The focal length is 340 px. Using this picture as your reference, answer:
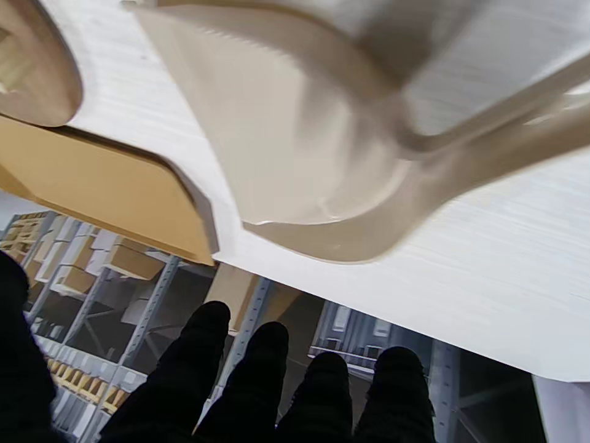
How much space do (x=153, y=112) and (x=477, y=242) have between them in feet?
0.995

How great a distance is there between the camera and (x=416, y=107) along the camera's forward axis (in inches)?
8.12

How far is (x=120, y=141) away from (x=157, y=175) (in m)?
0.051

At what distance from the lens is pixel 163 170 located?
0.331m

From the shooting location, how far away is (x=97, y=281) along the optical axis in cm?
80.3

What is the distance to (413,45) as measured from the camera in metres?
0.174

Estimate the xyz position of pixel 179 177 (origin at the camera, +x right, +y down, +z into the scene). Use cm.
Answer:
(-12.6, -4.8, 35.5)

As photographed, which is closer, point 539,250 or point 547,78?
point 547,78

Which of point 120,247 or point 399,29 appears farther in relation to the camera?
point 120,247

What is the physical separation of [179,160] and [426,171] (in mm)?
228

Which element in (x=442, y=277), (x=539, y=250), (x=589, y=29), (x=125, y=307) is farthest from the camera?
(x=125, y=307)

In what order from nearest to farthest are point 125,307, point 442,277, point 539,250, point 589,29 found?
1. point 589,29
2. point 539,250
3. point 442,277
4. point 125,307

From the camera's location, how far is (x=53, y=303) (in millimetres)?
782

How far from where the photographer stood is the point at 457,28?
162 millimetres

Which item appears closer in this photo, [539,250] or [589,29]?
[589,29]

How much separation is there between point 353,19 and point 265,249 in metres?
0.343

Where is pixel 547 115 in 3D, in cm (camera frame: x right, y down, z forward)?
(12.8, -5.4, 18.6)

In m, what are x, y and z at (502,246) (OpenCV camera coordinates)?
(0.175, 0.021, 0.303)

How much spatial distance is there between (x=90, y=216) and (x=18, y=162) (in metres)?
0.118

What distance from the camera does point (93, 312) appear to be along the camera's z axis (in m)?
0.778

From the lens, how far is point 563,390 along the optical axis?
0.610 meters

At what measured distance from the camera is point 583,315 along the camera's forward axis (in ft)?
1.188
